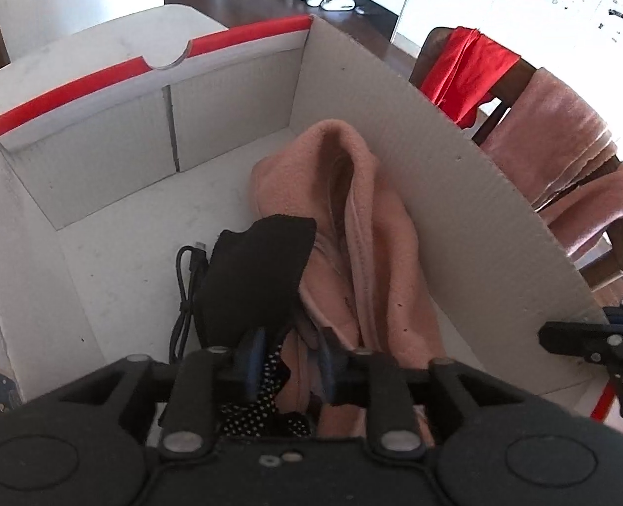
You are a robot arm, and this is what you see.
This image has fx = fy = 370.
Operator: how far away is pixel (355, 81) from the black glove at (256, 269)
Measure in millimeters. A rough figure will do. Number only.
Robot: 128
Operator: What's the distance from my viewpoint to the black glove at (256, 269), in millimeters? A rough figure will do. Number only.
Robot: 164
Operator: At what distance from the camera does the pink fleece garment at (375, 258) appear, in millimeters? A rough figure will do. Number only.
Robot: 198
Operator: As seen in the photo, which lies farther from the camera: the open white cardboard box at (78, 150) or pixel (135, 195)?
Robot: pixel (135, 195)
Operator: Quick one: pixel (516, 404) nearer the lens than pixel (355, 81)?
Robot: Yes.
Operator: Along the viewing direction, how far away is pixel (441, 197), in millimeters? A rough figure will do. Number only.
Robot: 193
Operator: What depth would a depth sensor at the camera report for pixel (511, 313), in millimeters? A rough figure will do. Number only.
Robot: 181
